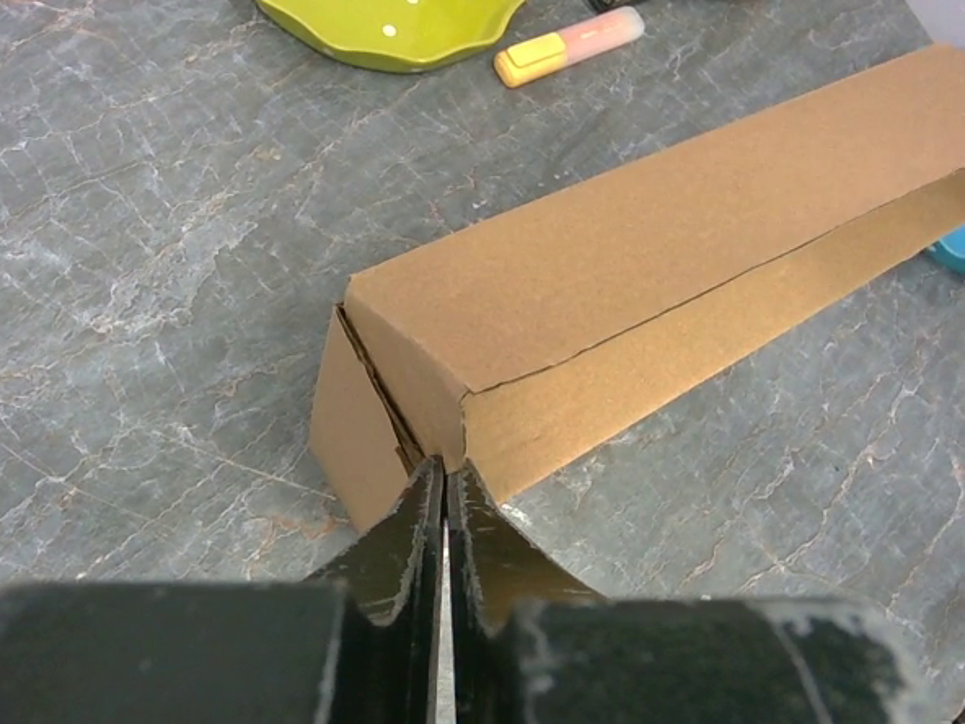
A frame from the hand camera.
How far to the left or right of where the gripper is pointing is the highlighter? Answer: Right: 0.060 m.
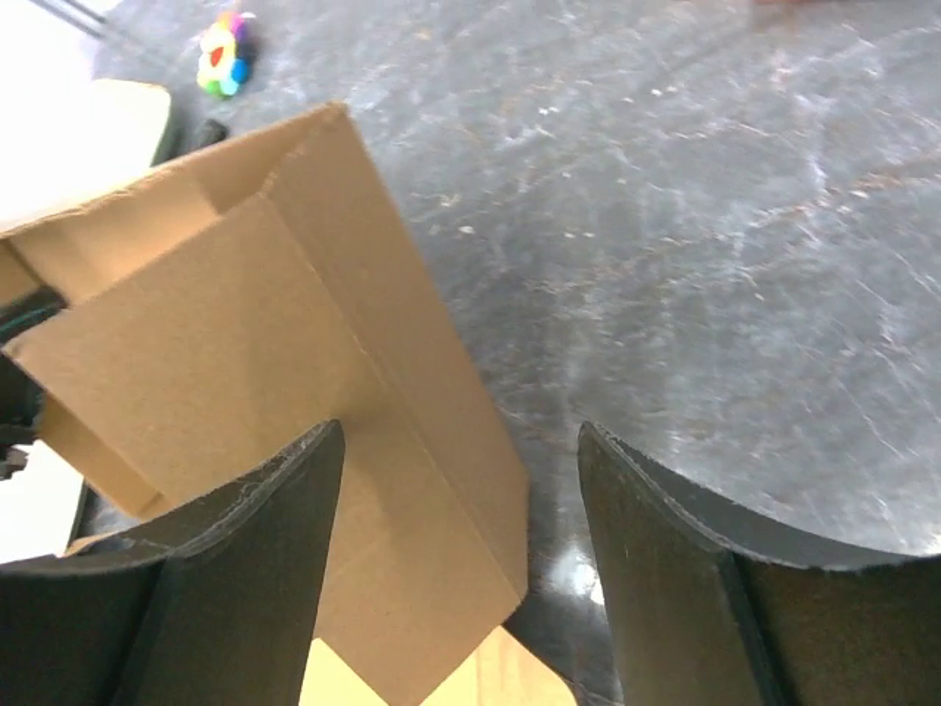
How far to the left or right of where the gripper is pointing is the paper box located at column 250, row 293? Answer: Left: 0.049 m.
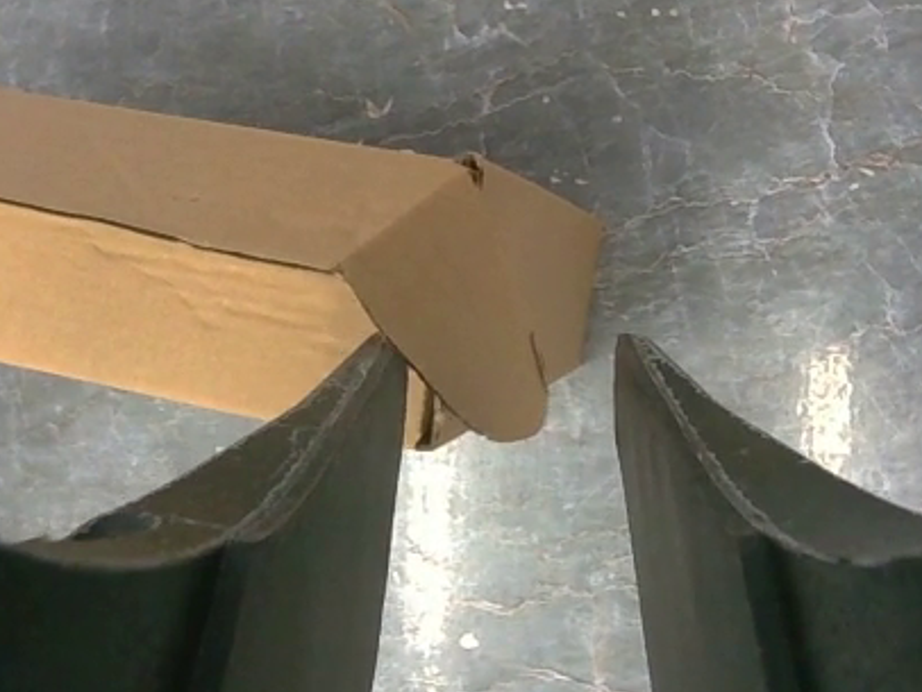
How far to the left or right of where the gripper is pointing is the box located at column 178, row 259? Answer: Left: 0.065 m.
